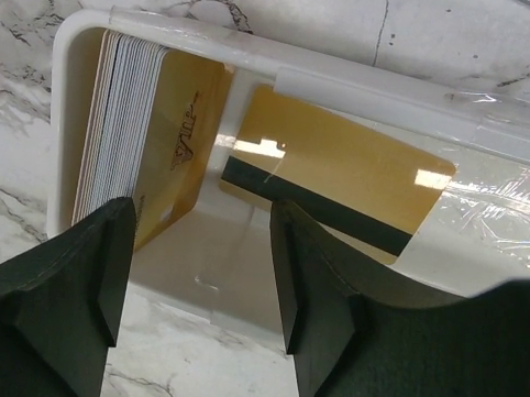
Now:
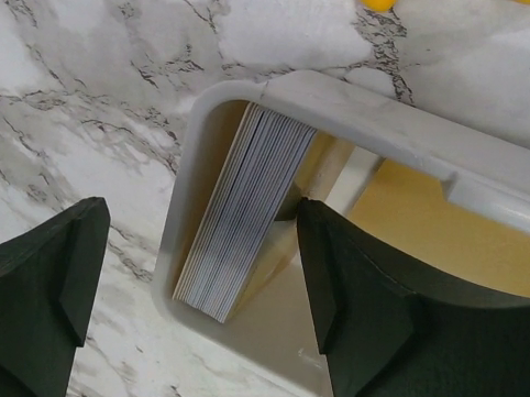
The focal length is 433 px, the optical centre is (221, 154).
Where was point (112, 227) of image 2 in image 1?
[9, 194]
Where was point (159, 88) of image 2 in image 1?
[31, 45]
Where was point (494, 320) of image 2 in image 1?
on the gripper
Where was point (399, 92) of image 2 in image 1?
[237, 20]
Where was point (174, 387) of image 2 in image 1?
hidden
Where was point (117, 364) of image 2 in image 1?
hidden
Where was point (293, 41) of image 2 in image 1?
out of view
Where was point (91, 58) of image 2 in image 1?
out of view
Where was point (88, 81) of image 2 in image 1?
out of view
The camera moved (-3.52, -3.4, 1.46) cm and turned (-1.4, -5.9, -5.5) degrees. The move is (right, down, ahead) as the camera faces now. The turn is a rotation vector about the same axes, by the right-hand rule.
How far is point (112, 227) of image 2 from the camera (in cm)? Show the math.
Match in image 1: (9, 194)
Lens distortion: small
With the camera's turn undone = (9, 194) rotated by (1.4, 5.9, 5.5) degrees = (60, 164)
Disparity in y = 164 - 227 = -63 px
Pixels from centre = 164 - 154 = 10 px
Depth = (focal length * move down - pixels from centre * move ahead) / disparity = (433 * (-3.4) - 10 * 1.46) / (-63) = (-1472.2 - 14.6) / (-63) = -1486.8 / (-63) = 23.6 cm
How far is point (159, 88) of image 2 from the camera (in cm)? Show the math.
Match in image 1: (31, 45)
Lens distortion: small
With the camera's turn undone = (31, 45) rotated by (1.4, 5.9, 5.5) degrees = (92, 23)
Disparity in x = 92 - 159 = -67 px
Pixels from centre = 92 - 221 = -129 px
Depth = (focal length * move right - pixels from centre * move ahead) / disparity = (433 * (-3.52) - (-129) * 1.46) / (-67) = (-1524.16 - (-188.34)) / (-67) = -1335.82 / (-67) = 19.9 cm
